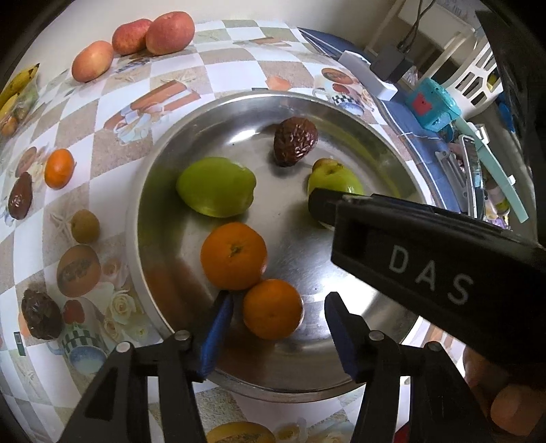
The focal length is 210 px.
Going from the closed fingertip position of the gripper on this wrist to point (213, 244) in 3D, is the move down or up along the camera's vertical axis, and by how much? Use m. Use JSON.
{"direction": "up", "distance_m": 0.032}

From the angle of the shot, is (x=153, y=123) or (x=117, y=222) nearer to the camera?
(x=117, y=222)

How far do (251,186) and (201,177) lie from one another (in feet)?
0.101

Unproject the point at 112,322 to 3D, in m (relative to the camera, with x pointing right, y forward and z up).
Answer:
(-0.114, 0.104, -0.058)

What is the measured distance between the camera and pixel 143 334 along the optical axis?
109 millimetres

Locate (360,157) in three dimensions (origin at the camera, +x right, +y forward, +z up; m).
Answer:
(0.082, 0.182, 0.080)

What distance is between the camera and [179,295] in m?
0.111

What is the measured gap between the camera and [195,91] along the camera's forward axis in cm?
16.4

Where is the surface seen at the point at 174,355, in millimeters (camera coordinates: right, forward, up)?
(-37, 61, -42)

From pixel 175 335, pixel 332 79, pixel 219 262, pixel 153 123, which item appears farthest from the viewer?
pixel 332 79

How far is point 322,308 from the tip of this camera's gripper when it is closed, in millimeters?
39

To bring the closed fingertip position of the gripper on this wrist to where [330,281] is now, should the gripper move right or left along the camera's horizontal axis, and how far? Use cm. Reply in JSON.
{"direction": "right", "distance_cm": 4.0}

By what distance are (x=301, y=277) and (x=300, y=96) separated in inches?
6.13

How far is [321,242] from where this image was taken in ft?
0.516

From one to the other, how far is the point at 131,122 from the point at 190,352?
0.203 metres

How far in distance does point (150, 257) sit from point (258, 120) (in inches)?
5.45

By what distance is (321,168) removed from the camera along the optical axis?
0.137 meters

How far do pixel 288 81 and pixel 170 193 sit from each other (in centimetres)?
19.4

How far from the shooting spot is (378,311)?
148mm

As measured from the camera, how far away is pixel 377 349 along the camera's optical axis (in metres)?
0.063

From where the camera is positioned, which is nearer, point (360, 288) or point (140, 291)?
point (140, 291)

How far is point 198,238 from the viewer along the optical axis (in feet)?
0.439

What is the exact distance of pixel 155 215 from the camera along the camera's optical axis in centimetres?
11.3

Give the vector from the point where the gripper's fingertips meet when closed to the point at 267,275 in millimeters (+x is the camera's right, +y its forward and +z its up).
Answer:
(-6, 10, 10)

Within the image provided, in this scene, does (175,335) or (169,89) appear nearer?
(175,335)

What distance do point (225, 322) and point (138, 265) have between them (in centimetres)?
5.5

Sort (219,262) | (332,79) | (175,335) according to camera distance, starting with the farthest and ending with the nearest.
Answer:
(332,79), (219,262), (175,335)
